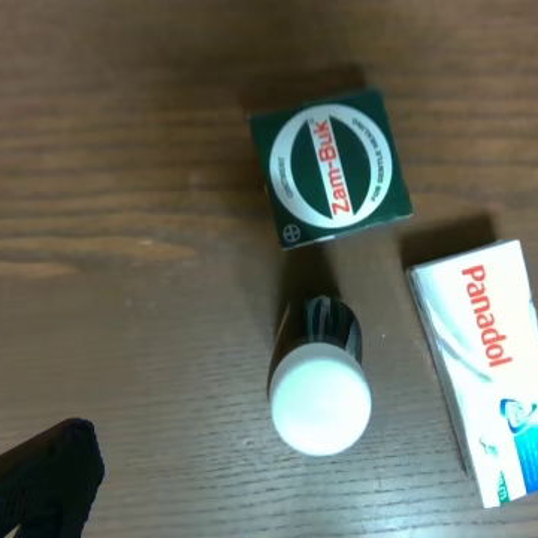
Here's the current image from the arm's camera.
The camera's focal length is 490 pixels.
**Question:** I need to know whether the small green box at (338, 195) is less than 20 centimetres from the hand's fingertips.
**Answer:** yes

